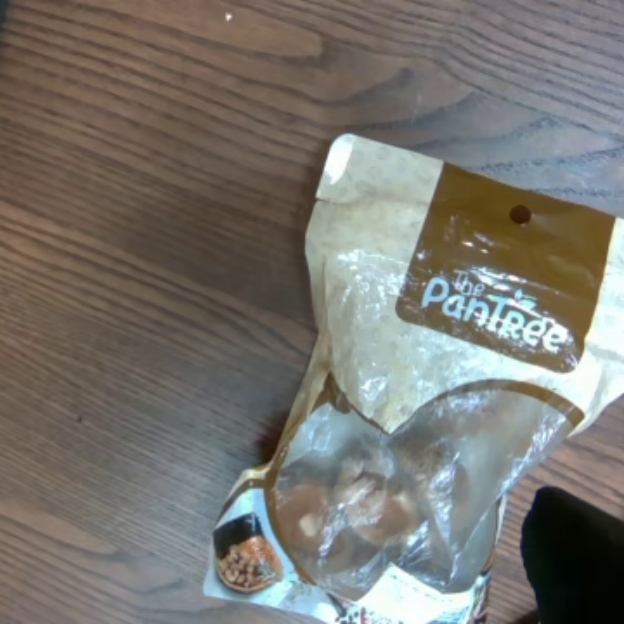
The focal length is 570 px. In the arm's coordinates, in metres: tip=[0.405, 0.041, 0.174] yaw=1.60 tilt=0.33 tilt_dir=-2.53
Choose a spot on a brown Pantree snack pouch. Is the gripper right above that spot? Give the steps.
Brown Pantree snack pouch: at (503, 302)
Spot straight below the gripper: (315, 328)
Gap right in the picture ≈ 0.072 m
Gap up in the picture ≈ 0.018 m
Picture right, in the arm's axes = (cos(yaw), sin(yaw)) = (cos(1.60), sin(1.60)) = (-0.029, 1.000)
Picture up, in the arm's axes = (-sin(yaw), cos(yaw)) = (-1.000, -0.029)
Move = gap right × picture right + gap up × picture up = 0.072 × (-0.029, 1.000) + 0.018 × (-1.000, -0.029) = (-0.020, 0.071) m
New position = tip + move = (0.405, 0.041) + (-0.020, 0.071) = (0.385, 0.112) m
Distance to move = √((-0.020)² + 0.071²) = 0.074 m
Lined up (within 0.02 m)? 0.074 ≥ 0.02, so no
